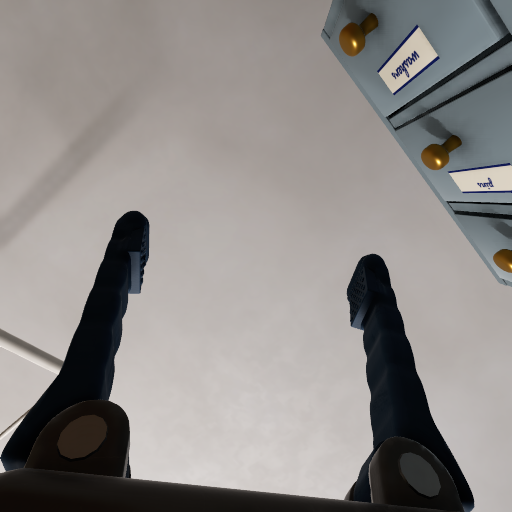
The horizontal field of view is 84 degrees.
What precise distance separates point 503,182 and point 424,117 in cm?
6.8

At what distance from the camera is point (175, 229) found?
1.737 feet

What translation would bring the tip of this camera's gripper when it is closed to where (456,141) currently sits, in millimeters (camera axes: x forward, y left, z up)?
(14, -135, 76)

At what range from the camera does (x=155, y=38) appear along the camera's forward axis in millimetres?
466

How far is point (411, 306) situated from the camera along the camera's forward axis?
0.537 meters

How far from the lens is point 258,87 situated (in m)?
0.473

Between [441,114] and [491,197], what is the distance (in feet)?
0.232

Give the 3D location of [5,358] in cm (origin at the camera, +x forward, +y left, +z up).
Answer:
(60.5, 53.1, -21.7)

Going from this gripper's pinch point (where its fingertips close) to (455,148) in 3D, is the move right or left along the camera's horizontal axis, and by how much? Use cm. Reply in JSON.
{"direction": "right", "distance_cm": 13.6}

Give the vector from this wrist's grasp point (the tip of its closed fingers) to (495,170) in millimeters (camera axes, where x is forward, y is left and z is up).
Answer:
(5, -154, 54)

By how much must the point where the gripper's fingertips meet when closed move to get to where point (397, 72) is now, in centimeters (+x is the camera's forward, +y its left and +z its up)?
(1.9, -9.8, 12.6)

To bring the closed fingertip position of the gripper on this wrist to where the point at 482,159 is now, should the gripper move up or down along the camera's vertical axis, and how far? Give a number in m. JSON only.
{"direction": "up", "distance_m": 0.062}

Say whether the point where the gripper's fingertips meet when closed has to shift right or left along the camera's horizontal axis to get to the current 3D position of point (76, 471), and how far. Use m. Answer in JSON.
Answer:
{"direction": "left", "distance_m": 0.033}

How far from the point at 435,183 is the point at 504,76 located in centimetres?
13.0

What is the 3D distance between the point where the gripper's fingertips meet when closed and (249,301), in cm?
38.5

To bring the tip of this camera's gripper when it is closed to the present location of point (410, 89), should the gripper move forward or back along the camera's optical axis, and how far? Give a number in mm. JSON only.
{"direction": "forward", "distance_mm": 21}

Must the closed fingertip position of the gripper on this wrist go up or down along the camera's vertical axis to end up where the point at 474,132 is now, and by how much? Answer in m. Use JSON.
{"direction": "up", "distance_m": 0.075}

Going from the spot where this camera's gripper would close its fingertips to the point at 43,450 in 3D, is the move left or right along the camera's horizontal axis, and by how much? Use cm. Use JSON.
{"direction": "left", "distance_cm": 4.1}

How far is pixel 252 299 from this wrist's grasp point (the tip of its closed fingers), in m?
0.383

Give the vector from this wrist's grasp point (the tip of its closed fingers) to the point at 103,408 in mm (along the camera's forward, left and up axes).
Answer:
(-111, 34, -36)
